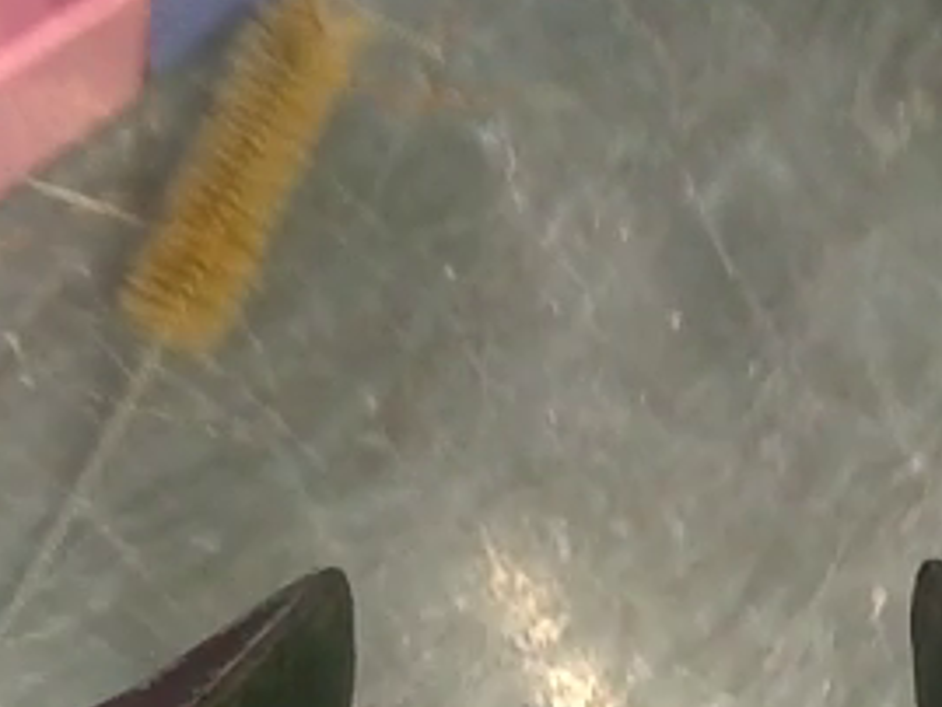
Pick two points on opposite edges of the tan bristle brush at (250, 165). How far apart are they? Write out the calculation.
Physical span ~ 2.6 cm
Edges: (195, 140), (296, 187)
Apparent span = sqrt((296 - 195)**2 + (187 - 140)**2) = 111 px
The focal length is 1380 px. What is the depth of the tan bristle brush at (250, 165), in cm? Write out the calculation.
Depth = focal length * physical span / apparent span = 1380 * 2.6 / 111 = 32.3 cm
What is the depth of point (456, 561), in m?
0.34
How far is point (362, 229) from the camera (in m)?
0.34
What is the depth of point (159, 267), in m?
0.31
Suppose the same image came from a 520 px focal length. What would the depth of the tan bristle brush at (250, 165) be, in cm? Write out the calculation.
Depth = focal length * physical span / apparent span = 520 * 2.6 / 111 = 12.2 cm
